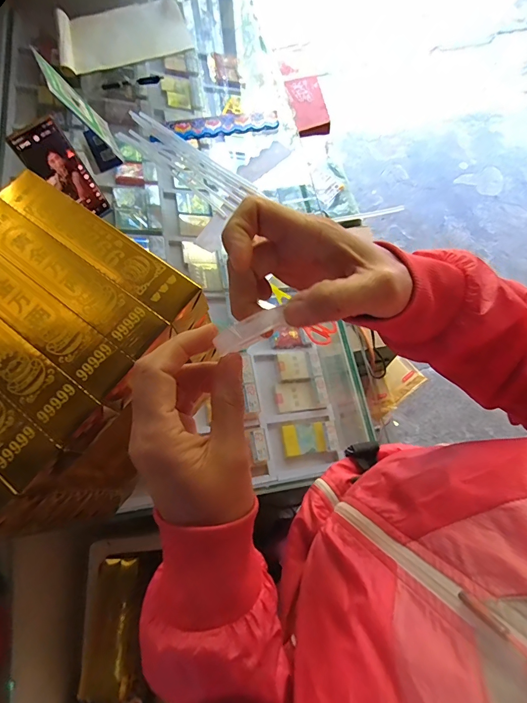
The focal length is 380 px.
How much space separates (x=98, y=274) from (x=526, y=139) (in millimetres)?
2042

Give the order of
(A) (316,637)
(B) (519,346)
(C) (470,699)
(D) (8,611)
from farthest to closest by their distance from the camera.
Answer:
(D) (8,611), (B) (519,346), (A) (316,637), (C) (470,699)

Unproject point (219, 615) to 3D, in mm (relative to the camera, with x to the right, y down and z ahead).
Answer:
(-24, 142, 207)

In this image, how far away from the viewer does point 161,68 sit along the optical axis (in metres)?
0.921

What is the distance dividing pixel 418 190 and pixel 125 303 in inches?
64.25

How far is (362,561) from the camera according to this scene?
255mm

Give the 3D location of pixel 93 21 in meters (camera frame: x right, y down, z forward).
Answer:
(-0.365, -0.708, 0.800)

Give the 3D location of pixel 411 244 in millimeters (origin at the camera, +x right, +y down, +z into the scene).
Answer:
(622, -451, 1608)

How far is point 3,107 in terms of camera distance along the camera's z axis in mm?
780

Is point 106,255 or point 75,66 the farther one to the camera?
point 75,66

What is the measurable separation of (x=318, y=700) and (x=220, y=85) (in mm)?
1132

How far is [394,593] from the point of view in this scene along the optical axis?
22.4cm

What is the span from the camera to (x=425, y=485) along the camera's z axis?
0.846 feet

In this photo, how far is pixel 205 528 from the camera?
206mm

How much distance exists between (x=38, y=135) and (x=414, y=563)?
0.677 m

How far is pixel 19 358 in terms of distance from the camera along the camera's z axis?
1.026 ft

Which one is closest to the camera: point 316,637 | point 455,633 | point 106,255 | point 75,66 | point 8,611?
point 455,633

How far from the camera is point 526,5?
1838 millimetres

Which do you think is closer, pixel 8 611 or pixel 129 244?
pixel 129 244

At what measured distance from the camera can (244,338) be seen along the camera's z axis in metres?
0.212

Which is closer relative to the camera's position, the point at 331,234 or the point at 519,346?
the point at 331,234

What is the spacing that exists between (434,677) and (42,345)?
334mm

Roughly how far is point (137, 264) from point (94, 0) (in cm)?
95.6
